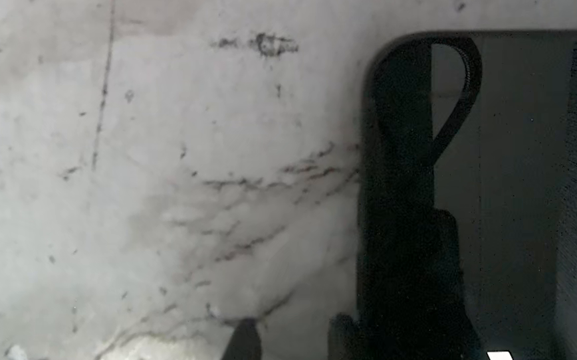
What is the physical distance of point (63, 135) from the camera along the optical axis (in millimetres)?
99

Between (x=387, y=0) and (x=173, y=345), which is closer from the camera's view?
(x=387, y=0)

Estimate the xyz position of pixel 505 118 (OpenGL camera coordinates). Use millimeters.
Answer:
(42, 12, -85)

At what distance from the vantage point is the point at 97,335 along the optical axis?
11.0 centimetres

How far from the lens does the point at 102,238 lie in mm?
104

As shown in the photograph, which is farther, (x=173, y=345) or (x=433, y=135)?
(x=173, y=345)

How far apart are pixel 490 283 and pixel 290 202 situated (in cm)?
4.3

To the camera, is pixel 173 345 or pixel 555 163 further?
pixel 173 345

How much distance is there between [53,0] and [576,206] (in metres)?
0.12

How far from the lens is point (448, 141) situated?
0.287ft

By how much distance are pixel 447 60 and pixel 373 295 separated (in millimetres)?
47

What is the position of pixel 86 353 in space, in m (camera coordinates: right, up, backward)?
(-0.046, -0.036, -0.111)

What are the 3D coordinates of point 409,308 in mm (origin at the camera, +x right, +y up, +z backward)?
(25, -23, -97)

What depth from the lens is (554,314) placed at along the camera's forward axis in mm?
95

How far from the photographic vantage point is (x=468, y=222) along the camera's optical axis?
0.299 ft

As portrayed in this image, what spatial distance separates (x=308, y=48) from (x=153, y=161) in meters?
0.04

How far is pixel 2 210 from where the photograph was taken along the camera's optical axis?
0.10 meters

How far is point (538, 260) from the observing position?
92mm

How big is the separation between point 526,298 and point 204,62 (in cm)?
8.0

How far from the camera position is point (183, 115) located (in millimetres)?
96
